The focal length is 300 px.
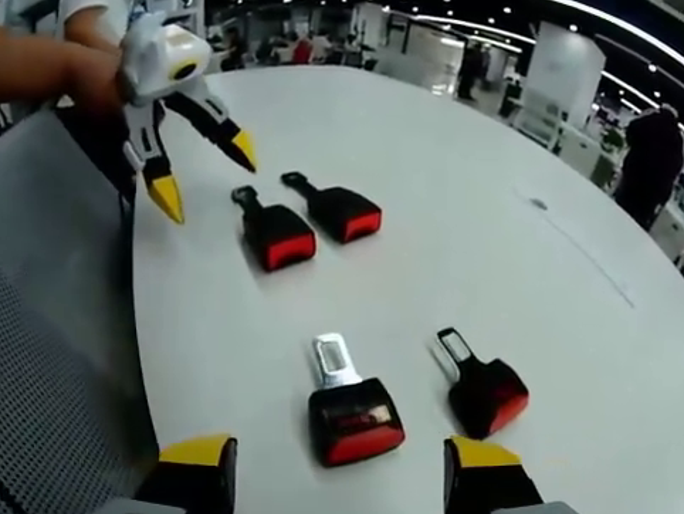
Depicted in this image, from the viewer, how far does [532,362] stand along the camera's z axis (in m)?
0.226

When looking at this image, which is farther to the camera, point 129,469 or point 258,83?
point 258,83

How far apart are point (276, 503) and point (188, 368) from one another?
0.378 feet

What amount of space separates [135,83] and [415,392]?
1.144 feet

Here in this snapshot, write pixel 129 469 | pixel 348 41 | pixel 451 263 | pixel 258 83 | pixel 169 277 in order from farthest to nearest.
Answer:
pixel 348 41
pixel 258 83
pixel 451 263
pixel 169 277
pixel 129 469

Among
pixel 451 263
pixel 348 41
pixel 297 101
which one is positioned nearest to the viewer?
pixel 451 263

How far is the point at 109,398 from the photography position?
0.512 feet

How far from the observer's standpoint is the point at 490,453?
0.075 metres

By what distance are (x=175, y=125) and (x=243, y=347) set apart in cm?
61.9

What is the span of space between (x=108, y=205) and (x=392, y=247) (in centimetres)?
36.2

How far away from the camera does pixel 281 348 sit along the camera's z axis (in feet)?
0.701

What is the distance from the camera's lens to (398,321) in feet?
0.804

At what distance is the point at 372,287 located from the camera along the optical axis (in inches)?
10.59

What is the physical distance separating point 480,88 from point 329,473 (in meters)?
5.407

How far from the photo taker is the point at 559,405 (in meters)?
0.194

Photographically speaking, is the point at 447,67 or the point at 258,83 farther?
the point at 447,67

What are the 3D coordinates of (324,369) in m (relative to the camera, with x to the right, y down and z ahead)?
(-0.012, 0.077, 0.197)

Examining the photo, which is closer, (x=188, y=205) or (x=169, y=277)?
(x=169, y=277)

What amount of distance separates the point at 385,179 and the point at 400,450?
0.355 meters

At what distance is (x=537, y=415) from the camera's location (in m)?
0.187

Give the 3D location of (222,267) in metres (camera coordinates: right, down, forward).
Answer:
(-0.112, 0.008, 0.268)

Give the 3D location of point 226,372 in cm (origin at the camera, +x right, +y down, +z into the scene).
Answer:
(-8.3, 8.1, 19.3)

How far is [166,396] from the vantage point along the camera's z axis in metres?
0.171
